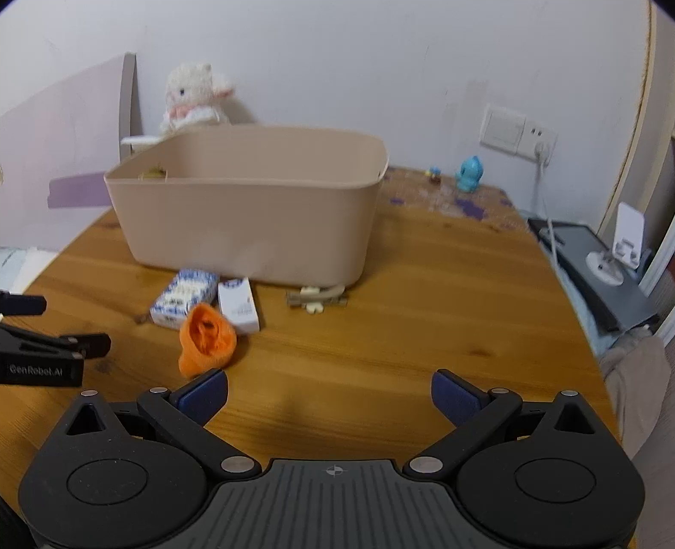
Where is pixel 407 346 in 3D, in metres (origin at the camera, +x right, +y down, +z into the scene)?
(0.062, 0.063, 0.273)

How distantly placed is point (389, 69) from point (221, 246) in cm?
50.3

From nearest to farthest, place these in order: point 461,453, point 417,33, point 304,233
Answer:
point 461,453
point 304,233
point 417,33

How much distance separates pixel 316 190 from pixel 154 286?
0.211 metres

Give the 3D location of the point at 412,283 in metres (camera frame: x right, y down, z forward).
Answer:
(0.082, 0.009, 0.343)

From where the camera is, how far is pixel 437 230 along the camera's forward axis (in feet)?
1.445

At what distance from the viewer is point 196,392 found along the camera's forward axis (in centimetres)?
9.6

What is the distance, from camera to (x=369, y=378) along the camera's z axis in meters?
0.245

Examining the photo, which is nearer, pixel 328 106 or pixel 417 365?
pixel 417 365

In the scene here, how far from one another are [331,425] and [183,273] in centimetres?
20.9

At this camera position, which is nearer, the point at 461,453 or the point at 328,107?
the point at 461,453

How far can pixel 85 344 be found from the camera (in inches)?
7.62

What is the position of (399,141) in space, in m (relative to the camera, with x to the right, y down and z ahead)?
(0.129, -0.278, 0.624)

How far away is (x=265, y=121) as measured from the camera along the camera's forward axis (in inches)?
24.83

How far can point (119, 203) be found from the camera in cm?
27.4

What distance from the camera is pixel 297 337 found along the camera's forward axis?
274 millimetres

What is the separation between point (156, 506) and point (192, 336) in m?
0.217

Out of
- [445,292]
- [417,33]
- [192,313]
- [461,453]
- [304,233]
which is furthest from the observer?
[417,33]

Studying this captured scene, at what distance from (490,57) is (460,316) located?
1.814ft

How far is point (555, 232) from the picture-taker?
559 millimetres

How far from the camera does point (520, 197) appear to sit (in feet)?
2.104

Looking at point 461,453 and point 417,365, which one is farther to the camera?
point 417,365

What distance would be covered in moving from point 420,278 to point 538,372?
16.4 centimetres
